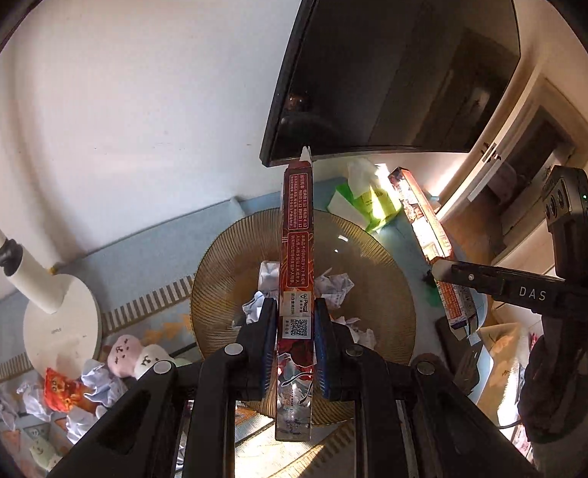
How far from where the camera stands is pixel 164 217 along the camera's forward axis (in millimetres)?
316

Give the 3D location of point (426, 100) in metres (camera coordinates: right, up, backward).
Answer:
(0.208, 0.219, -0.278)

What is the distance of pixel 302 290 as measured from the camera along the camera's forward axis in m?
0.108

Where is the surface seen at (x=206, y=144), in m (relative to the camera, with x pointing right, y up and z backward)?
(-0.112, 0.122, -0.269)

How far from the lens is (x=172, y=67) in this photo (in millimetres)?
163

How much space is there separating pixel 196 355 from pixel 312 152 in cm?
26.3

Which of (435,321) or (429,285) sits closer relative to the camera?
(435,321)

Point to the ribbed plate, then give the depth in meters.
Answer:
[387,295], 0.298 meters

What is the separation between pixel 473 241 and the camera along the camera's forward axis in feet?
6.774

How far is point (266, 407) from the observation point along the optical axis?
0.548 ft

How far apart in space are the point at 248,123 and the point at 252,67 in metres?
0.081

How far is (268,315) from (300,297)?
18 millimetres

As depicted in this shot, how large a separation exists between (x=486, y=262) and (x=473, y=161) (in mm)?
1361

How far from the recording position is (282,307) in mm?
105

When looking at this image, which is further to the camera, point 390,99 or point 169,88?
point 390,99

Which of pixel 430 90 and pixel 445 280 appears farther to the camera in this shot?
pixel 430 90

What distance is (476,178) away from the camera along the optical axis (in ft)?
4.268

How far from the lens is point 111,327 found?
8.33 inches

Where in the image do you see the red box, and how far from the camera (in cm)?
(297, 257), 11.4 cm
